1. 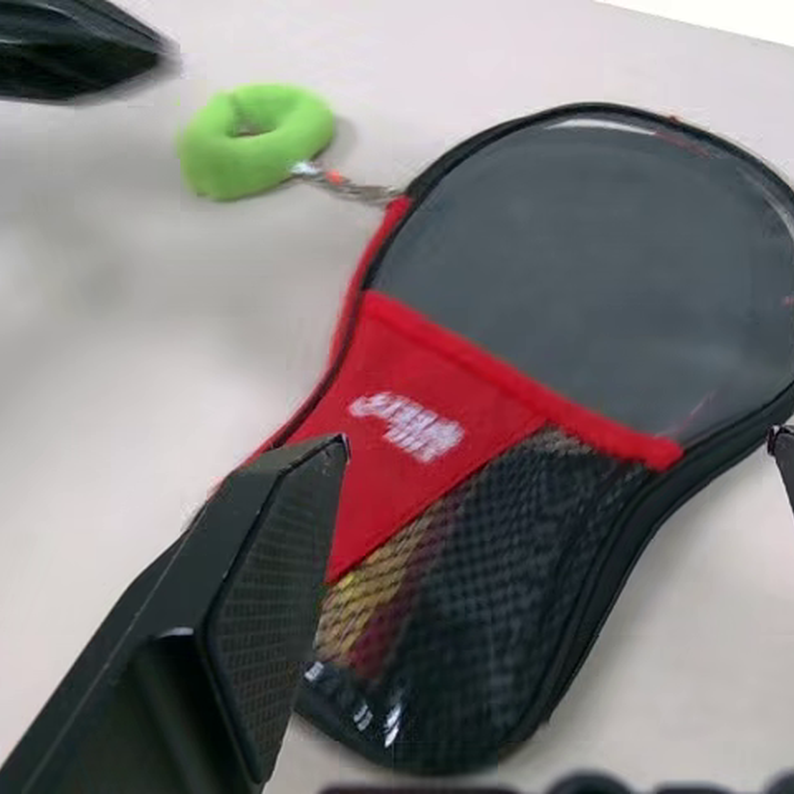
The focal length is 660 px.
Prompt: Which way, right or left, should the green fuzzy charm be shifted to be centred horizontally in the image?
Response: right

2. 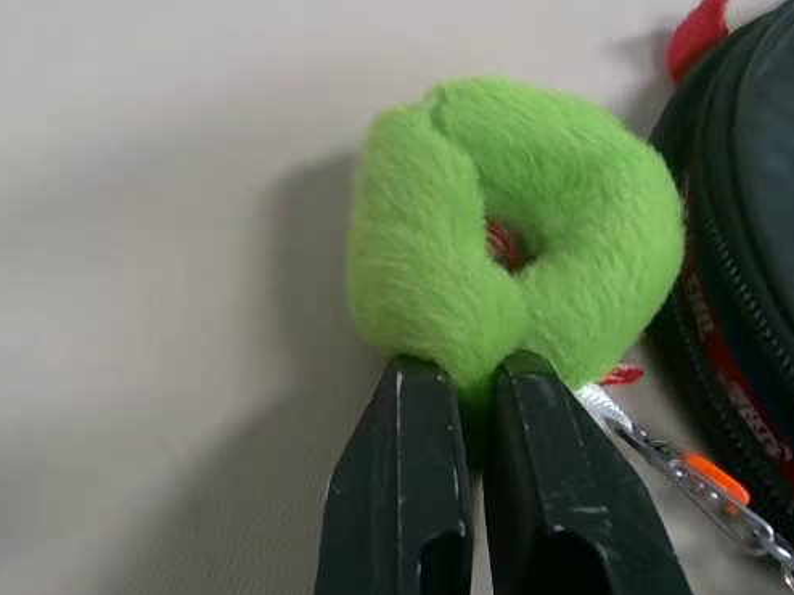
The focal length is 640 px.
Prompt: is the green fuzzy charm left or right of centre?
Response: right

